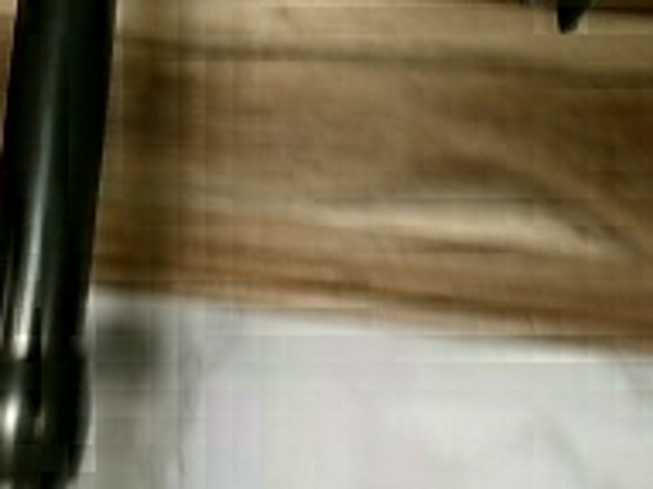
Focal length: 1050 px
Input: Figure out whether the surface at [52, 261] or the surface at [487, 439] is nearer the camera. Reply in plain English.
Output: The surface at [52, 261] is in front.
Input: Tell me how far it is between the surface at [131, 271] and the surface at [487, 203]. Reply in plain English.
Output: About 10.1 cm.
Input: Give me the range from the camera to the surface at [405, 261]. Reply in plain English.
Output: It's about 28.8 cm away.
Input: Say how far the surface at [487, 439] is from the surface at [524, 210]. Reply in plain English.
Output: They're about 6.5 cm apart.
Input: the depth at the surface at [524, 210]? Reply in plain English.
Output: 28.4 cm.
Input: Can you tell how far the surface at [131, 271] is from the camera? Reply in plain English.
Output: 30.0 cm, roughly.
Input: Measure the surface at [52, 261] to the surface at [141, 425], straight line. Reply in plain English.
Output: Around 9.1 cm.
